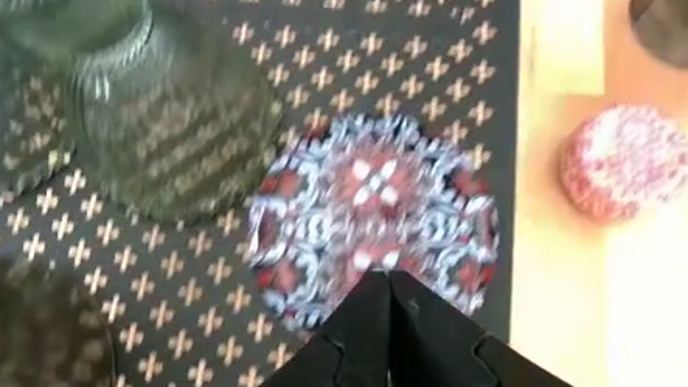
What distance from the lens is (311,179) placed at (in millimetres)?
127

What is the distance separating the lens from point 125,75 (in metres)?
0.124

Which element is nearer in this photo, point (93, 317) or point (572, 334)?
point (93, 317)

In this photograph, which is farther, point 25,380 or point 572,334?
point 572,334

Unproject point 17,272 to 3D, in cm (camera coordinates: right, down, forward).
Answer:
(-9.3, 2.2, 13.9)

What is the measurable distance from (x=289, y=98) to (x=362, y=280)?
98 mm

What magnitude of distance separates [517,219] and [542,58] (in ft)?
0.370

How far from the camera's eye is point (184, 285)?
161mm

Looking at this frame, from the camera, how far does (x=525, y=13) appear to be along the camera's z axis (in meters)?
0.344

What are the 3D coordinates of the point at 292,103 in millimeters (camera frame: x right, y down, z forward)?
(-18, -32, 179)

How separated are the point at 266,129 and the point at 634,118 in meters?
0.214

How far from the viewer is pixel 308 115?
17.8 cm

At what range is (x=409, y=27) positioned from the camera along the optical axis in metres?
0.186

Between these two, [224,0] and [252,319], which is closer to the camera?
[252,319]

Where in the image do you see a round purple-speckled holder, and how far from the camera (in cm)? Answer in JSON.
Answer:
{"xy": [376, 221], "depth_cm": 12.3}

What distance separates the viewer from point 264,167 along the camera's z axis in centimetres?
17.2

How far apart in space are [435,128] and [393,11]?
0.049 meters

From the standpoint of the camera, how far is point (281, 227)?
0.124m
